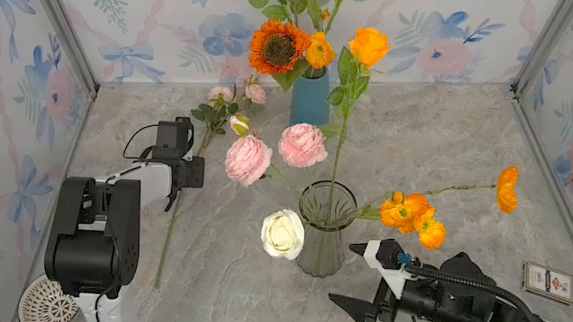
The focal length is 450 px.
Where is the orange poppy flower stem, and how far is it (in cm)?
(321, 50), 73.6 cm
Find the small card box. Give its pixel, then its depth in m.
(558, 285), 0.873 m
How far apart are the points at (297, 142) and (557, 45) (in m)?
0.818
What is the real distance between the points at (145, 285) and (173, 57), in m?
0.590
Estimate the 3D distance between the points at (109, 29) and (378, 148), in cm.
73.4
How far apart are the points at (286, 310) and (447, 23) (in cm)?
77.4
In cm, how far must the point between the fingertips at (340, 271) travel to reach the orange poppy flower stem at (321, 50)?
36.4
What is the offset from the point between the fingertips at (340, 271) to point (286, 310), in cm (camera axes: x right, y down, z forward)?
-8.7, 11.3, 12.3
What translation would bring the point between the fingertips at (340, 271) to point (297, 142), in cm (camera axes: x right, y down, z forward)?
-7.3, -21.3, -4.8
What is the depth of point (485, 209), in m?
0.997
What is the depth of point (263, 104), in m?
1.162
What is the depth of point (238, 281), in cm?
89.4
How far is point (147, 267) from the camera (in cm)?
91.5
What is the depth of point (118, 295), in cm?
54.7
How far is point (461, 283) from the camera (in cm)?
59.3
